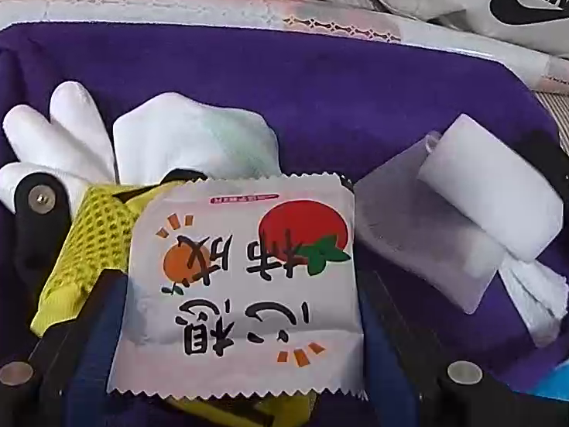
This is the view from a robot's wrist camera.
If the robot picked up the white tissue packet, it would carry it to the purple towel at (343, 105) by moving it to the right in the frame.
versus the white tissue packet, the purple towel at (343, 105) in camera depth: farther
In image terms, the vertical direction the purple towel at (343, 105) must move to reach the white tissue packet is down.
